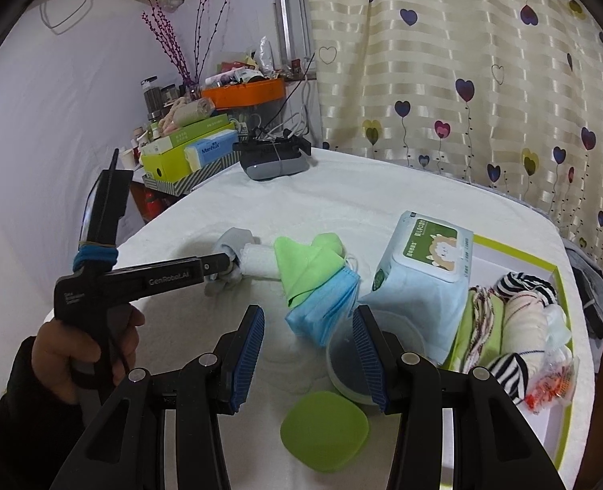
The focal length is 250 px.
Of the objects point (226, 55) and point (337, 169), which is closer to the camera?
point (337, 169)

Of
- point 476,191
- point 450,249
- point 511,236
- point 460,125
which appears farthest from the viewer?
point 460,125

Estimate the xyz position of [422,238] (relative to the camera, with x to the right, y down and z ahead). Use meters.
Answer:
(0.112, -0.007, 0.210)

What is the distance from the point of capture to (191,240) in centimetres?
35.8

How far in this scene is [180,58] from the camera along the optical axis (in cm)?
70.8

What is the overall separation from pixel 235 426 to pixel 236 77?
2.786 ft

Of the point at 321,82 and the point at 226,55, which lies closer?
the point at 321,82

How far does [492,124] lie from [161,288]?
68.7cm

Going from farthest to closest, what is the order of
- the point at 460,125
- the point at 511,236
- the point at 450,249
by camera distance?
the point at 460,125, the point at 511,236, the point at 450,249

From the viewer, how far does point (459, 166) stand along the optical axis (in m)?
0.570

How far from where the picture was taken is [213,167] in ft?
1.867

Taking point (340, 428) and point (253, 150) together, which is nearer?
point (340, 428)

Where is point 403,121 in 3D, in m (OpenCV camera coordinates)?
(0.262, -0.321, 0.546)

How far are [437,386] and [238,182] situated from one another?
1.651 ft

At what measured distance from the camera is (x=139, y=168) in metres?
0.820

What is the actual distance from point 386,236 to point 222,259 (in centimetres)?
21.0

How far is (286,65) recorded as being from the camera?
27.59 inches

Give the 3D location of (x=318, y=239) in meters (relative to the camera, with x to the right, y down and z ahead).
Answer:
(0.018, -0.006, 0.267)

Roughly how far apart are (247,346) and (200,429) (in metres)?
0.042

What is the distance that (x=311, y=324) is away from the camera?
198 millimetres

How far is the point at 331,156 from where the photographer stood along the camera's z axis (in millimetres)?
548

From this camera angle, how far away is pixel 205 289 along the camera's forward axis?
259mm

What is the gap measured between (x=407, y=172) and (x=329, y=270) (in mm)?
342
